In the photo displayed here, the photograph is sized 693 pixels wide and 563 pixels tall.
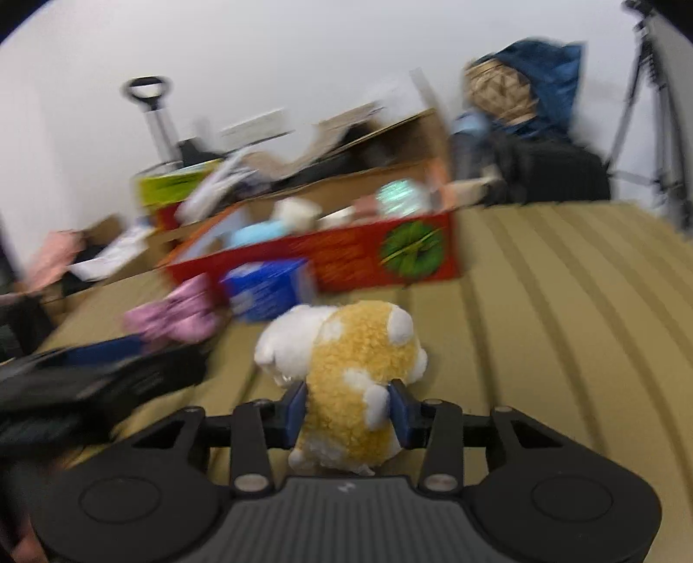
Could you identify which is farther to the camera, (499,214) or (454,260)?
(499,214)

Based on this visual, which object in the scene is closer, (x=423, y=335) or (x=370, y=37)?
(x=423, y=335)

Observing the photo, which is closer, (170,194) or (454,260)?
(454,260)

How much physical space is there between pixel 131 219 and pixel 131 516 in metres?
1.623

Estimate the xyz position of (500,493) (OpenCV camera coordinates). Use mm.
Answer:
(29, 34, 49)

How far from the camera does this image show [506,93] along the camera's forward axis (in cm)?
59.5

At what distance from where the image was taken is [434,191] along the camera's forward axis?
391 mm

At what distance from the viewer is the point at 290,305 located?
0.285 metres

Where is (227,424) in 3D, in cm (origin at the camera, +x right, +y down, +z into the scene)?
(-3.6, 3.3, 8.7)

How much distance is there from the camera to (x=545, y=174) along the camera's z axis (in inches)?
20.26

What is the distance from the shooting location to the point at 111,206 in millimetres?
1197

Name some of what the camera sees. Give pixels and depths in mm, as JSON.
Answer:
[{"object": "table", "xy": [584, 303], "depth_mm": 215}, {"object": "red box", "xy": [368, 256], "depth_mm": 286}, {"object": "stuffed toy", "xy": [351, 372], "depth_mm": 136}]

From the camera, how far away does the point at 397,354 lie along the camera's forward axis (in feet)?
0.474

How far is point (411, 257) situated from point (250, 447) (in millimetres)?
238

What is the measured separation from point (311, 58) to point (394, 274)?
2.964ft

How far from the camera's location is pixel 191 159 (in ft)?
2.644

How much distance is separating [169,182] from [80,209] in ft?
4.450

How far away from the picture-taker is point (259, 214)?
50.9 centimetres
